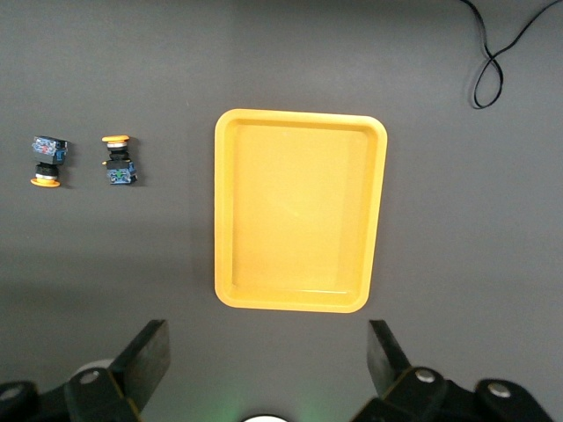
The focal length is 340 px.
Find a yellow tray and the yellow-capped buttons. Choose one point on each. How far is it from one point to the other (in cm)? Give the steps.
Yellow tray: at (299, 123), depth ≈ 53.4 cm
Yellow-capped buttons: at (47, 158), depth ≈ 54.0 cm
Difference in the image plane ≈ 40.8 cm
Depth difference = 54.0 - 53.4 = 0.6 cm
Straight-line distance = √(difference in the image plane² + depth difference²) = √(40.8² + 0.6²) = 40.8 cm
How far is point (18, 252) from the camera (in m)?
0.608
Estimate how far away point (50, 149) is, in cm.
53.8
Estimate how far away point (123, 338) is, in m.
0.645
